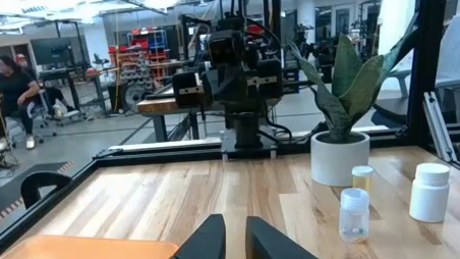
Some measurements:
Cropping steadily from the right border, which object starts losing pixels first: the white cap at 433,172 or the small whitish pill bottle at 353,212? the white cap
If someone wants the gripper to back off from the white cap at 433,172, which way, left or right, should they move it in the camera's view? left
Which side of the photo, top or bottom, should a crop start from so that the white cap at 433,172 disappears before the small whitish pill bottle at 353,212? top
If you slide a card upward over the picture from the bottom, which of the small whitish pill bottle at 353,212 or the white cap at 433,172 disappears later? the white cap
